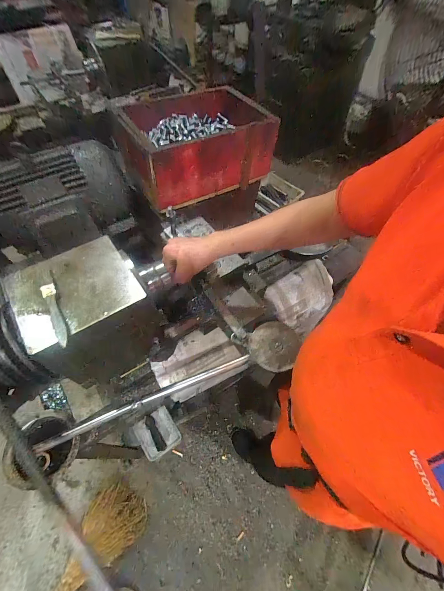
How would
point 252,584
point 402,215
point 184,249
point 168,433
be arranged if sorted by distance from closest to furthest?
point 402,215
point 184,249
point 168,433
point 252,584

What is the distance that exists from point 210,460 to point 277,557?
1.416ft

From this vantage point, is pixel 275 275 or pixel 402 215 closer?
pixel 402 215

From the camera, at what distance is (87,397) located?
0.571m

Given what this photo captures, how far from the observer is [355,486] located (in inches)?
10.52

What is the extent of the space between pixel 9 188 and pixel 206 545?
1367 mm

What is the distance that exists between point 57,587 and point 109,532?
0.755 ft

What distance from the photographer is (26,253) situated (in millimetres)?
638

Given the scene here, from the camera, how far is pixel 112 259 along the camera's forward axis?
17.02 inches

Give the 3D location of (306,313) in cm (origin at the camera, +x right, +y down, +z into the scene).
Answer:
(25.2, 5.7, 77.2)

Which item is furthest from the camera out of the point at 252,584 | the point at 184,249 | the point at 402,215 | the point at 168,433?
the point at 252,584

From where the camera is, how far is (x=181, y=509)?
103.1 centimetres

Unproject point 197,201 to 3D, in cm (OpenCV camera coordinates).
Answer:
(-6.8, -25.5, 72.3)

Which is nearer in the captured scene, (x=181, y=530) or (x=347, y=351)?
(x=347, y=351)

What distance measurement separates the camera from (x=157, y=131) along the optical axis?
2.243ft

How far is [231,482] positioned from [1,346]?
1108 mm

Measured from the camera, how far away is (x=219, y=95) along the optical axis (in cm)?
77.2

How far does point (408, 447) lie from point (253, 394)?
3.767 ft

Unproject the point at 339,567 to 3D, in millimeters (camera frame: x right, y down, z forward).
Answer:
(463, 1076, 959)

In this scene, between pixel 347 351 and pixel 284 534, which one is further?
pixel 284 534

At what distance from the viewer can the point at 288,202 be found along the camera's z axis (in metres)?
0.988

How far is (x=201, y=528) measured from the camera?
3.297 feet

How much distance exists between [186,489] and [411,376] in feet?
3.993
